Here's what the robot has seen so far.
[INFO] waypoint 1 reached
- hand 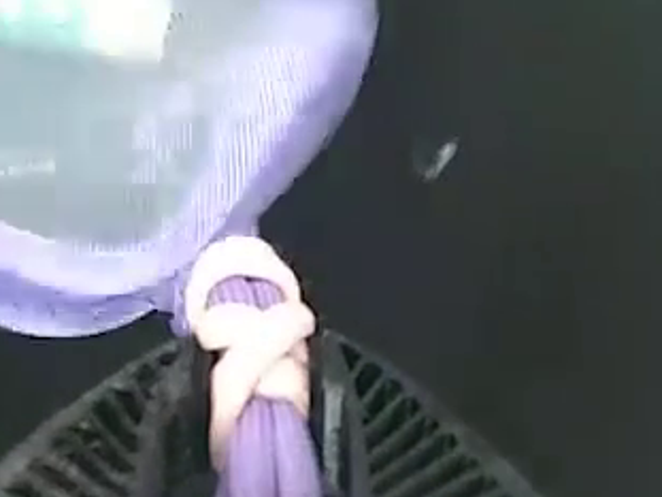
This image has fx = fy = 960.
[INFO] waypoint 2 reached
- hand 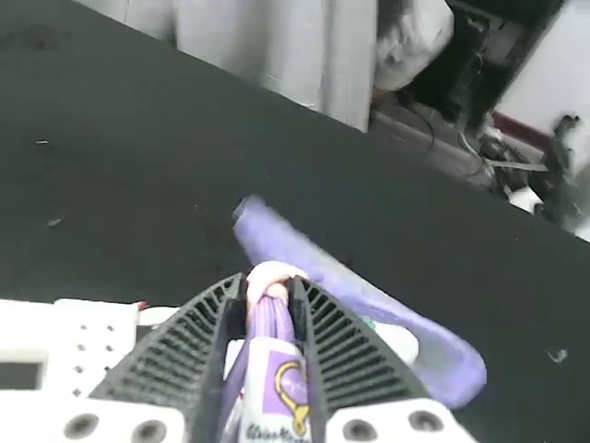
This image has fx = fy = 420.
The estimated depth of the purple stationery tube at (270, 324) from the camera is 4.5 inches.
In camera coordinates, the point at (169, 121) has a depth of 19.7 inches.
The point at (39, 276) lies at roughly 15.0 inches from the camera.
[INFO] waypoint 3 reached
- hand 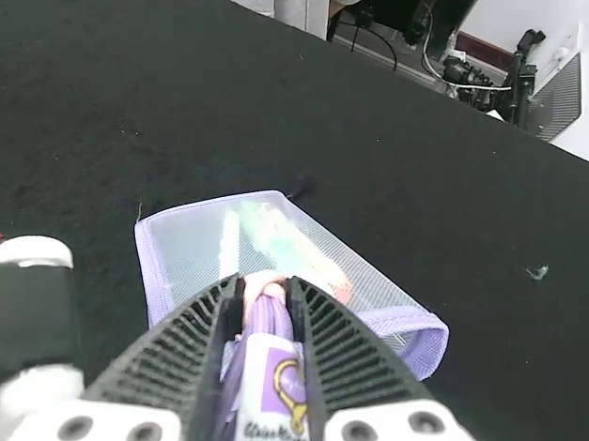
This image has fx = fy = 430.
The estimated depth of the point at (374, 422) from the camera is 2.9 inches.
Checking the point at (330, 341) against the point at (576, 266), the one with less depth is the point at (330, 341).
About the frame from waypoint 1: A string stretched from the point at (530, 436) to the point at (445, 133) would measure 4.9 inches.
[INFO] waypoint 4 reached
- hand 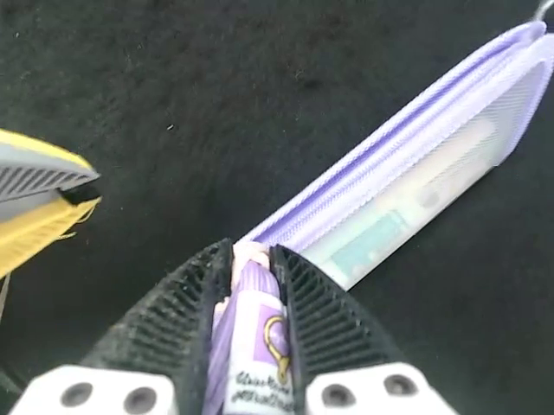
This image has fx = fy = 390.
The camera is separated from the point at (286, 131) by 9.9 inches.
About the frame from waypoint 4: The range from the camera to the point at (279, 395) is 3.5 inches.
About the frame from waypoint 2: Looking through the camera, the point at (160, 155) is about 18.6 inches away.
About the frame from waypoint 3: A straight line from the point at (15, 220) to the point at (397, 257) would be 11.9 inches long.
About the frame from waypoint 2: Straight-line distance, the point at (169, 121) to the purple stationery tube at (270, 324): 17.1 inches.
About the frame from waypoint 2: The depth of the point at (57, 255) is 15.5 inches.
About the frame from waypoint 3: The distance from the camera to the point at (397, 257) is 14.3 inches.
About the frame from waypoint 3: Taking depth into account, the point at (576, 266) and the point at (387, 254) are 7.2 inches apart.
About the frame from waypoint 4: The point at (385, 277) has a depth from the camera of 10.5 inches.
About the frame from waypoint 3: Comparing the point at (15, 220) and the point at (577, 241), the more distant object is the point at (577, 241).
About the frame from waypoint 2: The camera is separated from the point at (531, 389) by 15.0 inches.
